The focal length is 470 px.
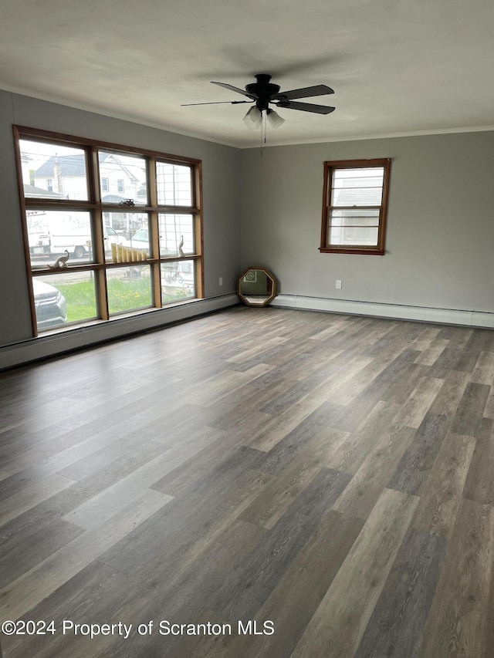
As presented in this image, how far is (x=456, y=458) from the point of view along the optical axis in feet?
9.45

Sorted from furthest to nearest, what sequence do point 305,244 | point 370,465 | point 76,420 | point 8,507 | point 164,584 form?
point 305,244
point 76,420
point 370,465
point 8,507
point 164,584

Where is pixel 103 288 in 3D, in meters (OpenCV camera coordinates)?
(-1.68, -0.48, 5.49)

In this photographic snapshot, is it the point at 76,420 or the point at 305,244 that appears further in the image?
the point at 305,244

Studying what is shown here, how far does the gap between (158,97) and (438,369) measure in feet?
12.4

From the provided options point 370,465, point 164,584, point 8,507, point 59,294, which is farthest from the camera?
point 59,294

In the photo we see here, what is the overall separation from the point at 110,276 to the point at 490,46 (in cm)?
434

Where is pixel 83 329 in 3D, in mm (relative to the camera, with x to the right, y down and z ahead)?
(-1826, 0, 5230)

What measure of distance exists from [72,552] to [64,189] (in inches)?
157

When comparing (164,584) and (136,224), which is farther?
(136,224)

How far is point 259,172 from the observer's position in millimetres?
7547

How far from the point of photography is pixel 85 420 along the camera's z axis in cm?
338

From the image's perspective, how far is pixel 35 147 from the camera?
182 inches

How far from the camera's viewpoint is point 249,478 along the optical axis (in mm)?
2637

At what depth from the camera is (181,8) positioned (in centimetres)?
257

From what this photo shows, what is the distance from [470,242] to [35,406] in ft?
18.3

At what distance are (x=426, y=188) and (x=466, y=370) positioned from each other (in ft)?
9.72

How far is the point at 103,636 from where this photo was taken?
1637mm

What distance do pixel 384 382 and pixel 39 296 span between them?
11.7 feet

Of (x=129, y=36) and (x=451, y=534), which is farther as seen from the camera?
(x=129, y=36)

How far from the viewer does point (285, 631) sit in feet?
5.45

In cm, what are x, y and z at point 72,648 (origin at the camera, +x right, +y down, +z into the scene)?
(-59, 108, 158)

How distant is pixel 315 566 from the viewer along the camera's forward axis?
1974 millimetres
